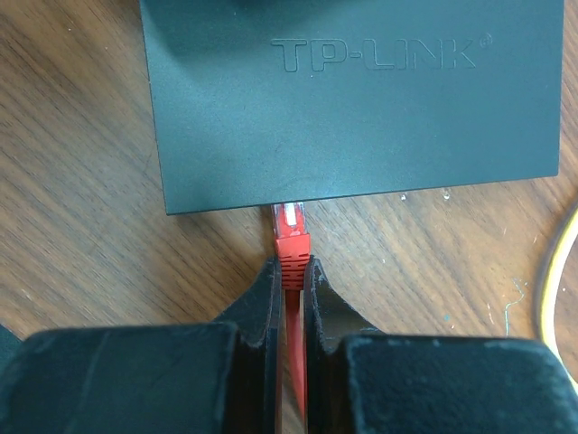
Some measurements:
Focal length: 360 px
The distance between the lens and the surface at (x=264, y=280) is 11.6 centimeters.
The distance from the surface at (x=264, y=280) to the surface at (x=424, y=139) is 7.9 centimeters.
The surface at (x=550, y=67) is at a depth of 14.0 centimeters.
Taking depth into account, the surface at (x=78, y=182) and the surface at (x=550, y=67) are 18.9 centimeters apart.
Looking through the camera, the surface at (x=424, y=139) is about 13.3 centimeters away.
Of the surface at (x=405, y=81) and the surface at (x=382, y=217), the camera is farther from the surface at (x=382, y=217).
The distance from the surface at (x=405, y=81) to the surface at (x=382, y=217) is 5.8 centimeters.
